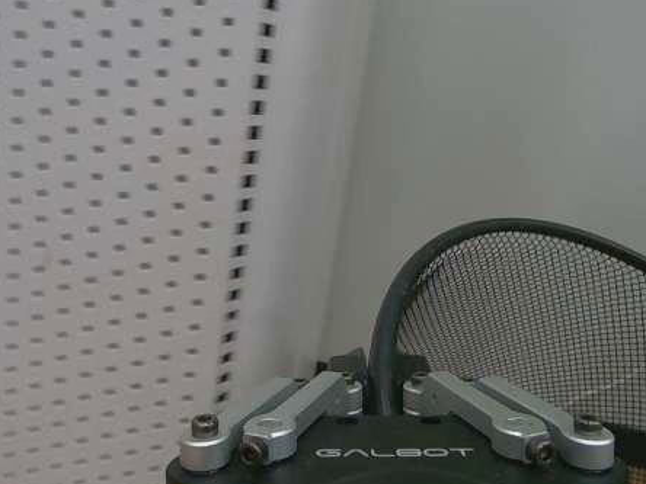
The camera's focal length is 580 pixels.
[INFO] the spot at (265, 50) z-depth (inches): 12.2
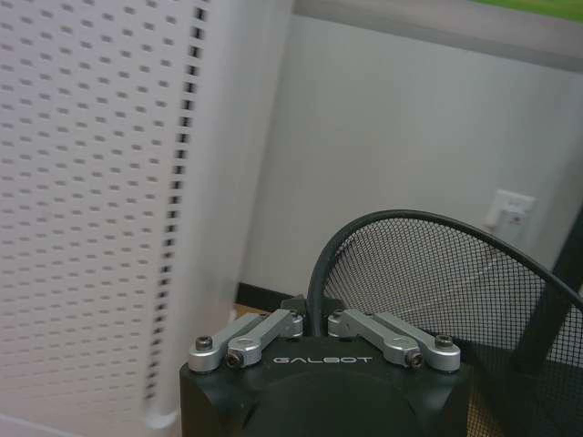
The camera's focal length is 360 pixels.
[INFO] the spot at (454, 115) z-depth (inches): 30.3
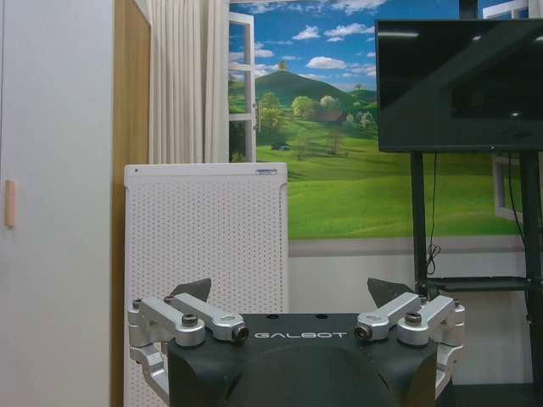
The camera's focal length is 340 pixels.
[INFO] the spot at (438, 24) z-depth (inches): 55.3
